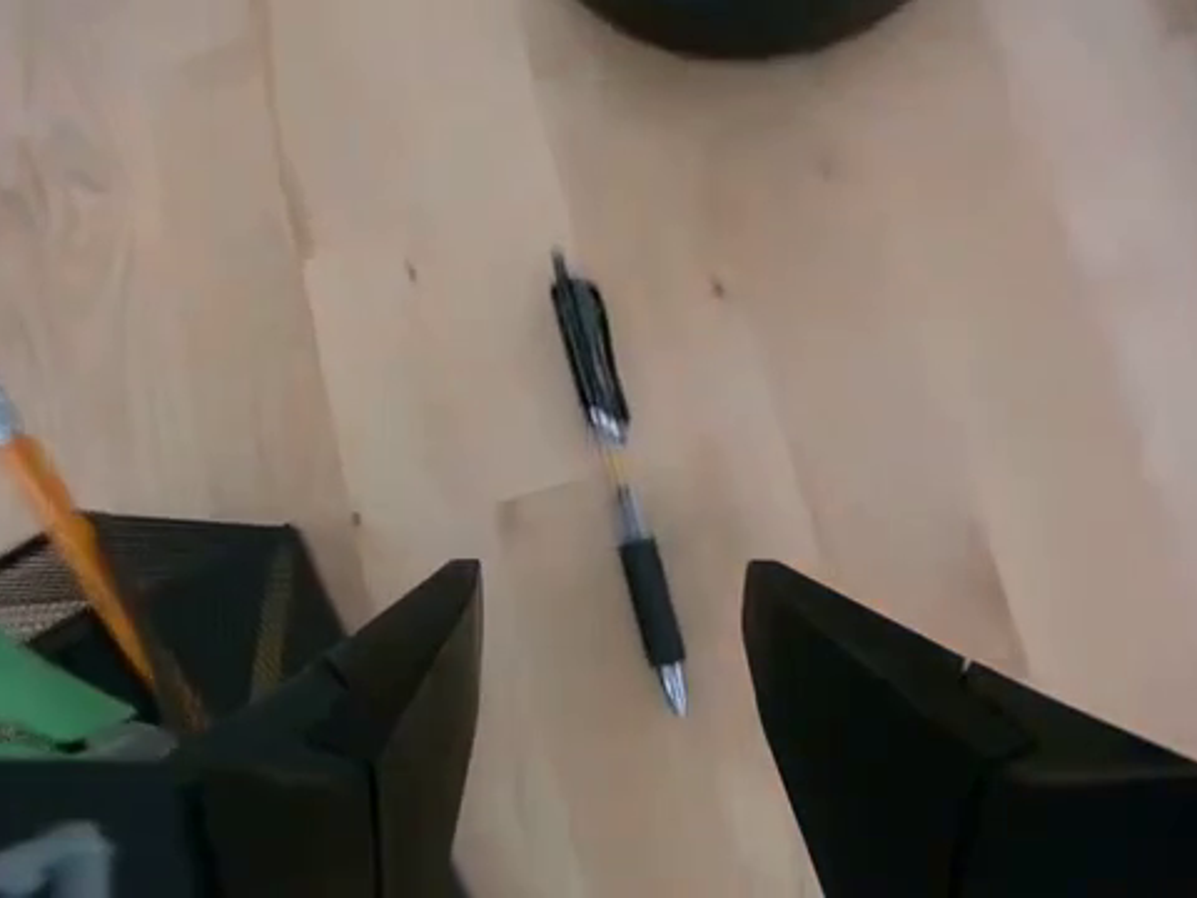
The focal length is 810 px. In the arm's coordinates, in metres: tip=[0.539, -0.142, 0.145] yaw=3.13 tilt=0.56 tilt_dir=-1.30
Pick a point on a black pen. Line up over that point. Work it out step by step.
Black pen: pixel (574, 298)
Spot straight below the gripper: (645, 592)
Offset right in the picture ≈ -0.020 m
Offset up in the picture ≈ 0.094 m
Picture right, in the arm's axes = (cos(yaw), sin(yaw)) = (cos(3.13), sin(3.13)) = (-1.000, 0.012)
Picture up, in the arm's axes = (-sin(yaw), cos(yaw)) = (-0.012, -1.000)
Move = offset right × picture right + offset up × picture up = -0.020 × (-1.000, 0.012) + 0.094 × (-0.012, -1.000) = (0.019, -0.094) m
Goal = tip + move = (0.539, -0.142) + (0.019, -0.094) = (0.558, -0.236) m
Distance to move = √(0.019² + (-0.094)²) = 0.096 m
Lined up to begin with (within 0.02 m)? 0.096 ≥ 0.02, so no
